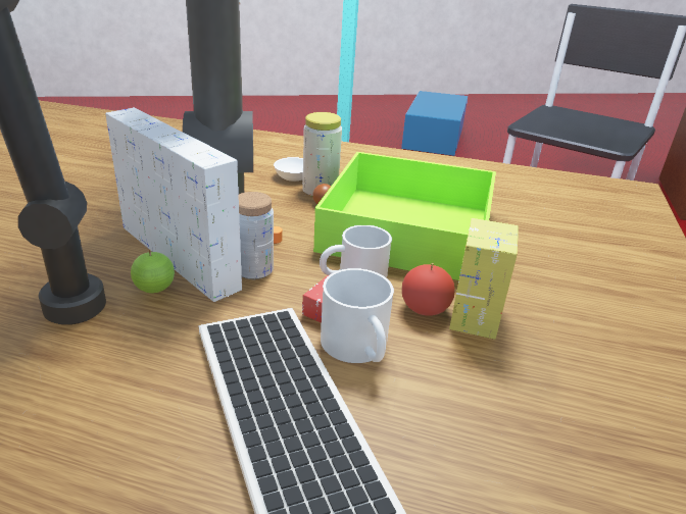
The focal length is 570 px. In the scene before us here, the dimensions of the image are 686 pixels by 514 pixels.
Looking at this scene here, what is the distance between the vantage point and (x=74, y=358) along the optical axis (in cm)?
68.8

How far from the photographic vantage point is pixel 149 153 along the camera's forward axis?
0.799 meters

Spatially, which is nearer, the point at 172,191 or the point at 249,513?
the point at 249,513

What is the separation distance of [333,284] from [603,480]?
36.4cm

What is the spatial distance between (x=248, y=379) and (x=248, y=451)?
105mm

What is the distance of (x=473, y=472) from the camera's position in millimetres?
589

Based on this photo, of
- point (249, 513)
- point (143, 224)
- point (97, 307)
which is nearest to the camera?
point (249, 513)

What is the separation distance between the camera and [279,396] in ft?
2.088

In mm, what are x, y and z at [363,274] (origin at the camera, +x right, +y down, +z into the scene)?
(27, 23, 747)

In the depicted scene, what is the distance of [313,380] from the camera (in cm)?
66.1

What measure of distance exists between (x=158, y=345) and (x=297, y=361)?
18.5 cm

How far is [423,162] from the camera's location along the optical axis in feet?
3.584

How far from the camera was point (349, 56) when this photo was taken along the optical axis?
2165 millimetres

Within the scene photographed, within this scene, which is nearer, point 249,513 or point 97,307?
point 249,513

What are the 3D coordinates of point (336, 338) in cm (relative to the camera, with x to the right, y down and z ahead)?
(-0.8, 10.0, 70.5)

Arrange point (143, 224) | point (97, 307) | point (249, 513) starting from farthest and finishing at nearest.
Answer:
point (143, 224) > point (97, 307) > point (249, 513)

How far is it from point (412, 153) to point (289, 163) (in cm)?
31.4

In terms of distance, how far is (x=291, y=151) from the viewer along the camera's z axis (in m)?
1.327

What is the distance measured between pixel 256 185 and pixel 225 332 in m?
0.498

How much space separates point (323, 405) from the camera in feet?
2.075

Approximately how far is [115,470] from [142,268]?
0.305 meters

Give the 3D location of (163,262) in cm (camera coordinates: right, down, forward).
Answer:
(-25.4, 0.8, 79.5)
